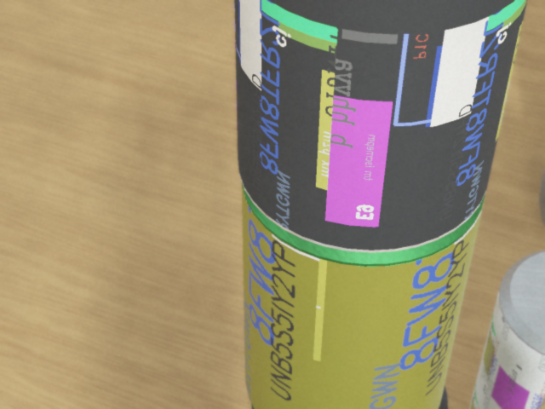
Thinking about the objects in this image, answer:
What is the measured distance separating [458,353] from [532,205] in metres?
0.13

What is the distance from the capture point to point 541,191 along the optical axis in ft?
2.15

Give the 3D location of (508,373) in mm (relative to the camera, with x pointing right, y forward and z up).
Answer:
(105, 454, -75)

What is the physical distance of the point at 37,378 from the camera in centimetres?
56.1

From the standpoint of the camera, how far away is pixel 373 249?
0.906ft

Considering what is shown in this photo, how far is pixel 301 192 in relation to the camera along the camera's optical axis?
269 millimetres

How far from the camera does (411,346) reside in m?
0.32

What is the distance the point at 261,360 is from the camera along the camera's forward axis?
34.4 centimetres

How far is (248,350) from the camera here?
35.5 centimetres

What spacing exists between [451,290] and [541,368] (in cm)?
14.5

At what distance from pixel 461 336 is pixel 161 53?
32.9 cm

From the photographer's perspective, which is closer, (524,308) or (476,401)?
(524,308)

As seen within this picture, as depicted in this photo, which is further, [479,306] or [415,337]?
[479,306]

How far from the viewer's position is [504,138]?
707 millimetres

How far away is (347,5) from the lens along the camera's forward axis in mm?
224

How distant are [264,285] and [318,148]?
72mm

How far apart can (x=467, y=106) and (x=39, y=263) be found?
1.381ft

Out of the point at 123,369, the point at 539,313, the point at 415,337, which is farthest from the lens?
the point at 123,369

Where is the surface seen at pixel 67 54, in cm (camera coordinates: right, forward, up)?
(-15.4, 77.1, 11.3)

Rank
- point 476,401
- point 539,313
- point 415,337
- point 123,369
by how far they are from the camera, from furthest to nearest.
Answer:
point 123,369 > point 476,401 > point 539,313 > point 415,337

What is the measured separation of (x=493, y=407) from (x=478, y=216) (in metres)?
0.20

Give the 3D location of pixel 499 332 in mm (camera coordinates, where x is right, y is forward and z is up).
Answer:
(100, 452, -57)

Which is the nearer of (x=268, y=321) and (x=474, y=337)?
(x=268, y=321)
